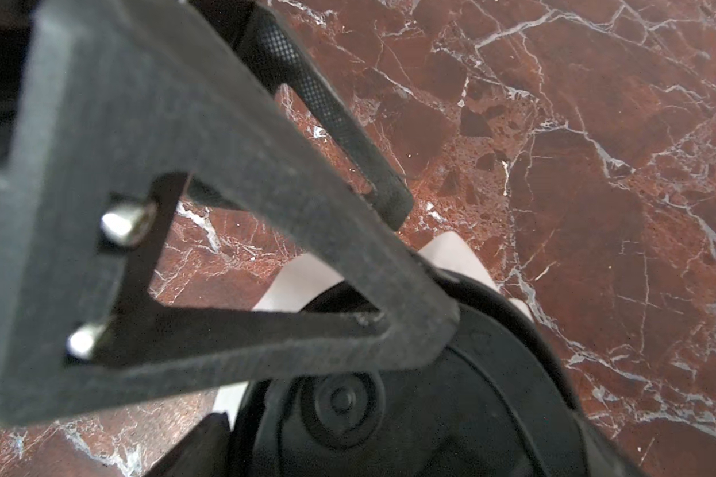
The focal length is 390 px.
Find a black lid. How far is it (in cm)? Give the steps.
Position in the image: (436, 456)
Edge pixels: (239, 412), (573, 412)
Size in the image = 573 - 239 = 334 px
True size ≈ 7.7 cm
Distance from the camera = focal length * true size / size in the image = 390 * 7.7 / 334 = 9.0 cm
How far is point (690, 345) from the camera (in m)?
0.263
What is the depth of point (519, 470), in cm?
8.4
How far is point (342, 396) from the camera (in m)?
0.090
